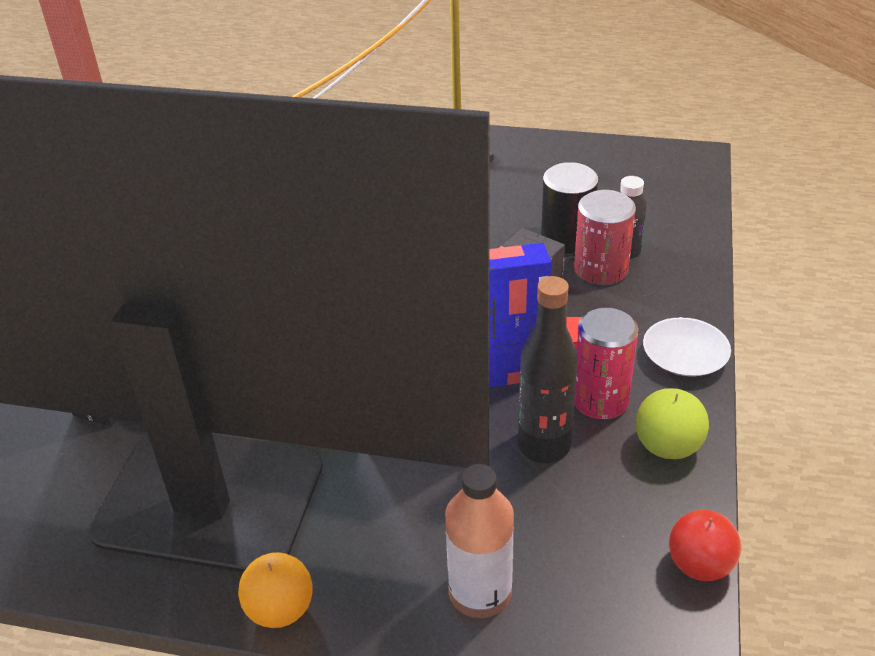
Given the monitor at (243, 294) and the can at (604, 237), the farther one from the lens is the can.
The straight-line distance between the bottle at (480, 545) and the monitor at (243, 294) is 31 cm.
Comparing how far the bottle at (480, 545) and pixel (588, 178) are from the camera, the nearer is the bottle at (480, 545).
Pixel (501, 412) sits 117 cm from the camera.
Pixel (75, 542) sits 105 cm from the camera.
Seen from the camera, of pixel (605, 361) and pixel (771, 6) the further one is pixel (771, 6).
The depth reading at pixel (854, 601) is 195 cm.
